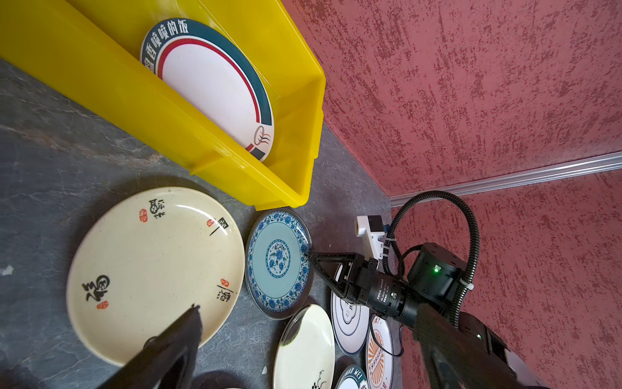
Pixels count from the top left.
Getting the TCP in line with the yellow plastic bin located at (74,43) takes 137 mm to the left and 104 mm up.
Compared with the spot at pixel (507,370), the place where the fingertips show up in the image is higher.
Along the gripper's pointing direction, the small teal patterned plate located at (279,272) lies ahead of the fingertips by 195 mm.
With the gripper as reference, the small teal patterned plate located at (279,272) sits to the left.
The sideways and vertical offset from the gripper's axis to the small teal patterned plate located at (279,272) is 43 mm to the left and 170 mm down.
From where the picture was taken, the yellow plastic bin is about 129 mm away.
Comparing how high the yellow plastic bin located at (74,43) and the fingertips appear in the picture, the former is higher.
